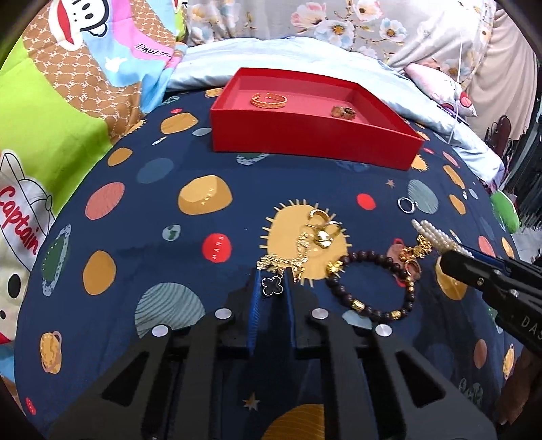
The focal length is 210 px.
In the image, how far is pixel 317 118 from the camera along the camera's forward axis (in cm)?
17.6

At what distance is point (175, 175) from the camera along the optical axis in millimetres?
181

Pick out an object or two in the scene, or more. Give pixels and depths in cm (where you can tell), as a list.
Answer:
- gold chain (298, 257)
- bedsheet (142, 264): 12.2 cm
- black clover charm (273, 285): 12.7 cm

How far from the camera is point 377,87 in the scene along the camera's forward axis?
1.409 ft

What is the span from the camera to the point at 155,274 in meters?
0.120

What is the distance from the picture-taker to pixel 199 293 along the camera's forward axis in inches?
4.62

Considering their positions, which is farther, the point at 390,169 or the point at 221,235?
the point at 390,169

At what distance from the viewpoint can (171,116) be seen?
0.268m

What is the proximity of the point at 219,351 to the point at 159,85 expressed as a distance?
1.473 feet

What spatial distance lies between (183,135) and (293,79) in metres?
0.249

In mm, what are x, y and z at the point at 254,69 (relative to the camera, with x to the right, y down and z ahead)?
(-32, -284, 319)

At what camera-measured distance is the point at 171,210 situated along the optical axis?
0.154m

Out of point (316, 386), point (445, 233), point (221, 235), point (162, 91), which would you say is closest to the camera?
point (316, 386)

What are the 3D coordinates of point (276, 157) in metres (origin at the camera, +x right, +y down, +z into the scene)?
(0.005, -0.063, 0.206)

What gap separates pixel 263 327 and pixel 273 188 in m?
0.113

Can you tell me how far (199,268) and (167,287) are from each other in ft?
0.082

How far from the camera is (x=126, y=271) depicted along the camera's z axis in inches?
4.60

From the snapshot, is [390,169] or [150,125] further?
[150,125]
